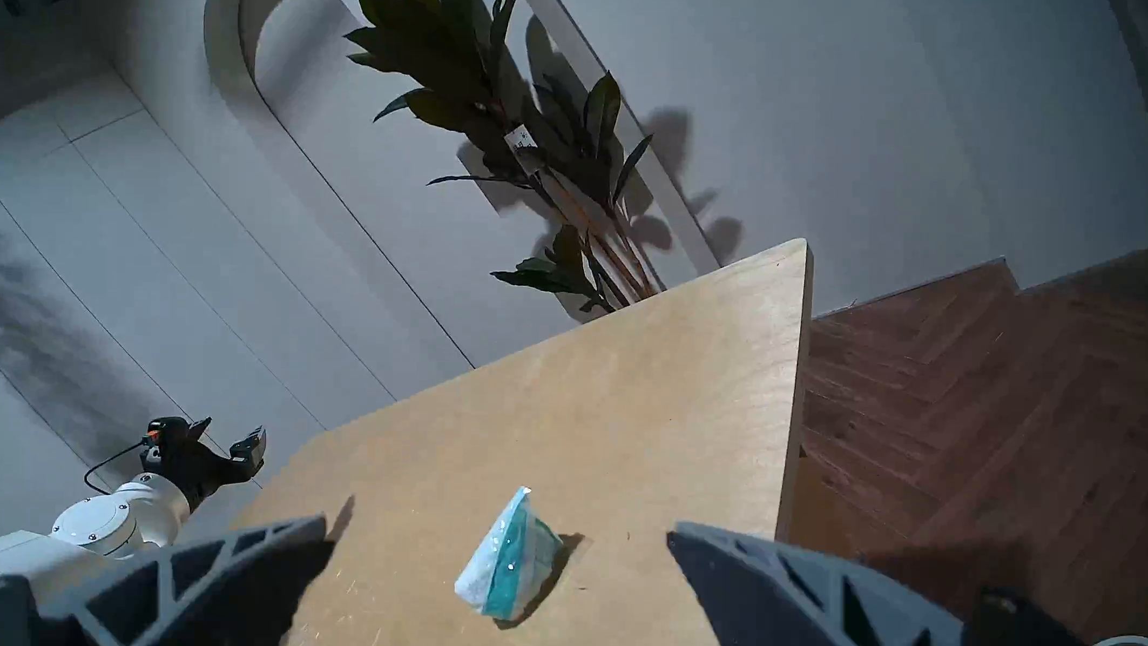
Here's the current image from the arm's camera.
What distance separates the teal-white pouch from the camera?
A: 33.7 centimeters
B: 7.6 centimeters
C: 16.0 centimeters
A

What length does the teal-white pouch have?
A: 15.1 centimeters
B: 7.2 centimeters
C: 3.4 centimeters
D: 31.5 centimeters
B

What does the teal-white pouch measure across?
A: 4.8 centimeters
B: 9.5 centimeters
A

